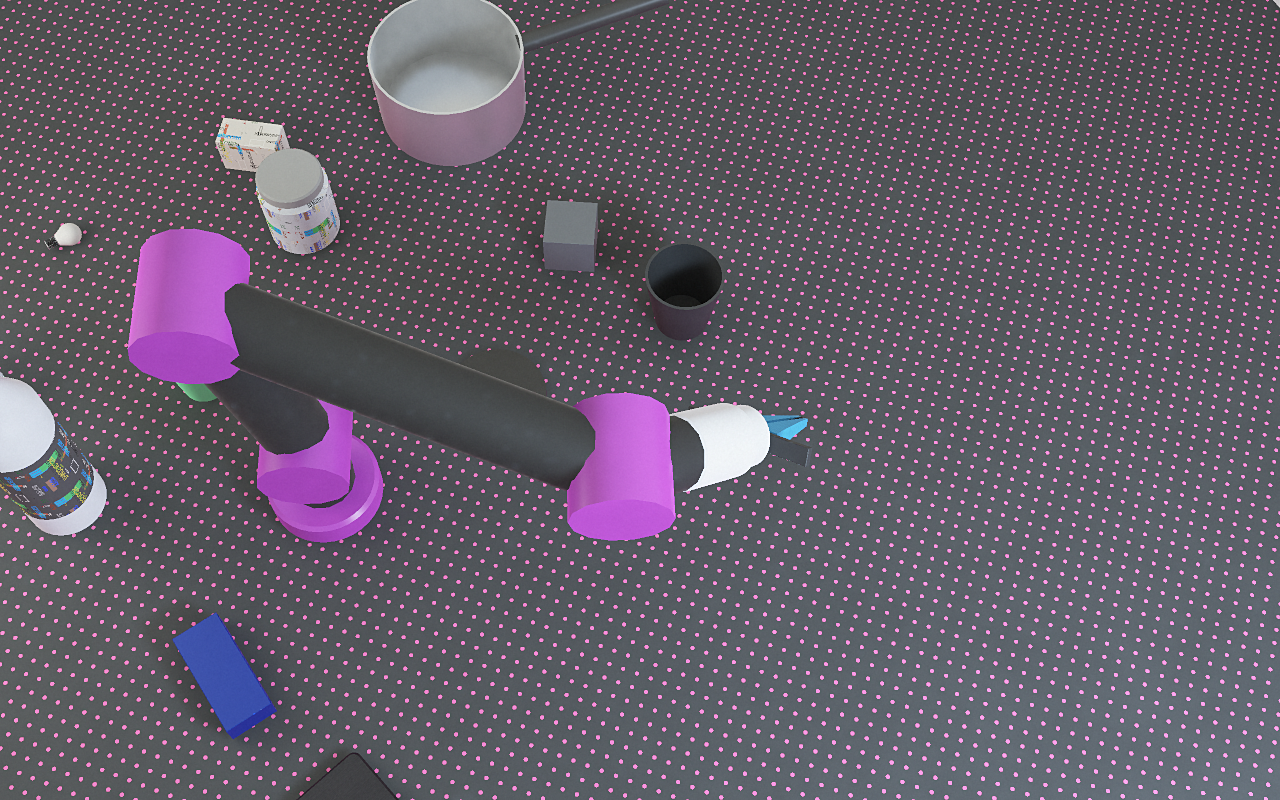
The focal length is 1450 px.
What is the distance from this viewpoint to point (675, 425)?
3.853ft

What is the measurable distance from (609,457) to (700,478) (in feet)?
0.367

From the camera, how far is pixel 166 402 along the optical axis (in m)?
1.490

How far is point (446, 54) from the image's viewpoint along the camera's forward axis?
169.9cm

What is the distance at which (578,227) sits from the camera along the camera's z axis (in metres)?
1.532

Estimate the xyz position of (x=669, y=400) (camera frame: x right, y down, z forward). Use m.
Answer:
(0.030, 0.001, 1.500)

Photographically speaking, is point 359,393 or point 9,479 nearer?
point 359,393

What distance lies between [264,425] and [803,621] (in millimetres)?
537

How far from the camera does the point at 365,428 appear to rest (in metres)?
1.480

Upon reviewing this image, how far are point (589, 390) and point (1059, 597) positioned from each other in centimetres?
51.1

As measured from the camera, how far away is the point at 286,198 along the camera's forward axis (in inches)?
58.54

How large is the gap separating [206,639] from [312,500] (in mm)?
162

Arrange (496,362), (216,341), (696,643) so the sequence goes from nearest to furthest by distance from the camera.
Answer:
(216,341) → (696,643) → (496,362)

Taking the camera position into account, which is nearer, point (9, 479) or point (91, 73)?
point (9, 479)

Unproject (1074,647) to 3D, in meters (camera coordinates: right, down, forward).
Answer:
(0.415, 0.236, 1.387)

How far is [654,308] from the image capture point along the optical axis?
1.493 m

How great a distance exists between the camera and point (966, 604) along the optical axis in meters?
1.405
